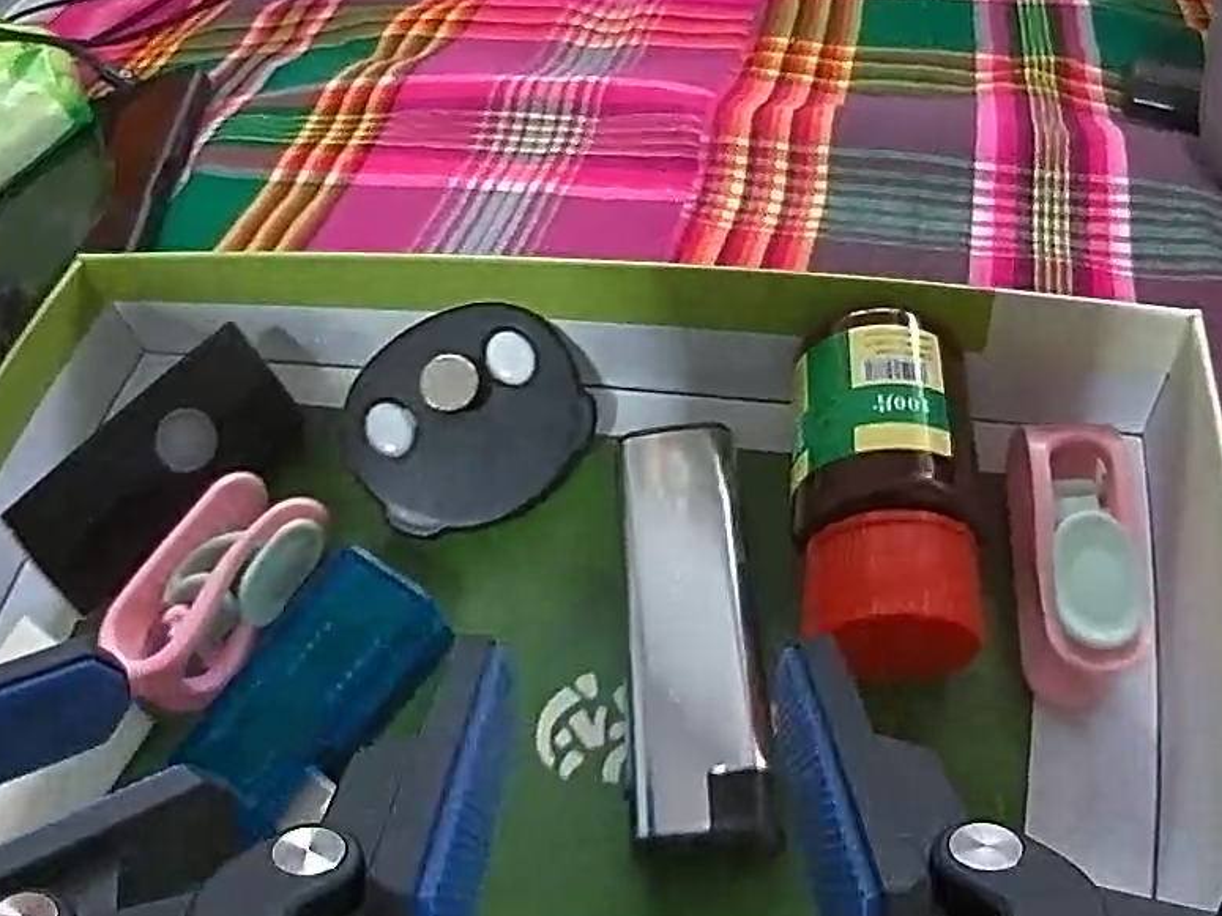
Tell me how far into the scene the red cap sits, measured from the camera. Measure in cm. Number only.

13.0

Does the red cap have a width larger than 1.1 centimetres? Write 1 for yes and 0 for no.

1

